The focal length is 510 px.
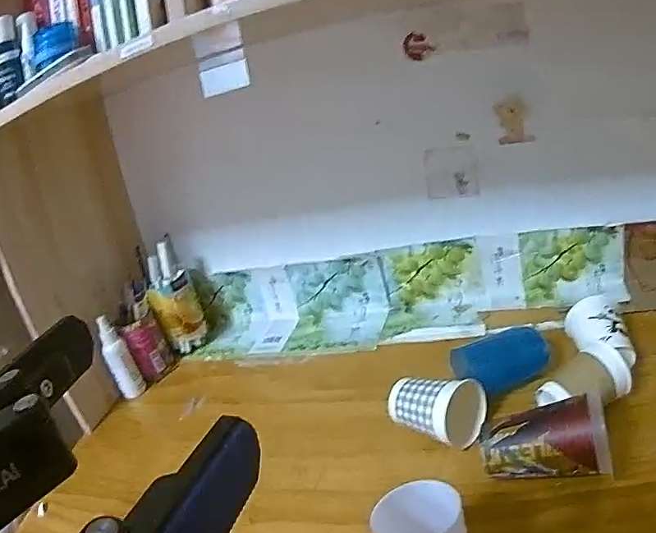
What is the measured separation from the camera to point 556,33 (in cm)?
54.4

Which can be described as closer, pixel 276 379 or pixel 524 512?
pixel 524 512

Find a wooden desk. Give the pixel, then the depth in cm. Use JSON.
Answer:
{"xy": [295, 434], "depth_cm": 57.2}

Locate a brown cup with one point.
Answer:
(583, 378)

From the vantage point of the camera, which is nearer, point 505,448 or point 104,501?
point 505,448

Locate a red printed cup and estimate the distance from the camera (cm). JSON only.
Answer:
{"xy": [550, 439], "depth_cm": 37.3}

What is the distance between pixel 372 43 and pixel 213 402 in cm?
52.3

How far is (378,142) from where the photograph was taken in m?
0.678

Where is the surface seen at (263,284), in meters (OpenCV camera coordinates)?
(-0.108, 0.029, 0.829)

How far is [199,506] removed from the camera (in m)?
0.091

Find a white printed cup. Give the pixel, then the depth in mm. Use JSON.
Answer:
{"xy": [601, 331], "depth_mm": 488}

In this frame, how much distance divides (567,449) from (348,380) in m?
0.327

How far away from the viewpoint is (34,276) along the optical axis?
626mm

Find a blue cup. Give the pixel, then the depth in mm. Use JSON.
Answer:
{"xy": [501, 360], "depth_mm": 516}

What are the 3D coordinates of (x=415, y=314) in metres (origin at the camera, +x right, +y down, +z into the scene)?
(0.131, 0.072, 0.747)

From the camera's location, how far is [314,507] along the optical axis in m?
0.461

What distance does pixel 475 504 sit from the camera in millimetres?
406

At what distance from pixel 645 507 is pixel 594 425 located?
94 mm

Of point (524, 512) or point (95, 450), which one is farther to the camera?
point (95, 450)

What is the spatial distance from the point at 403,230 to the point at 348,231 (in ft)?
0.270

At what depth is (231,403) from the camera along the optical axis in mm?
665

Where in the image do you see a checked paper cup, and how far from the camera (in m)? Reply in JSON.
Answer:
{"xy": [439, 411], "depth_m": 0.456}

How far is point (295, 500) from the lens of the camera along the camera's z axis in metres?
0.476
